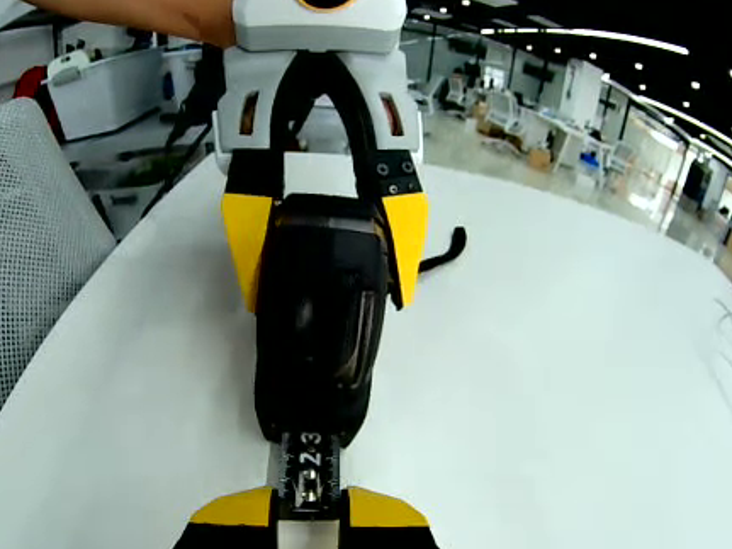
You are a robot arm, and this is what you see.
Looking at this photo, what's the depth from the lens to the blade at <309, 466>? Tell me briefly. The blade at <309, 466> lies at roughly 4.5in from the camera.
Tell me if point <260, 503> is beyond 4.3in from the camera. No
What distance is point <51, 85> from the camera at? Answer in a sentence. From where the picture was taken, point <51, 85> is about 29.2in away.
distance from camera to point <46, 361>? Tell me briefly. The camera is separated from point <46, 361> by 5.6in.
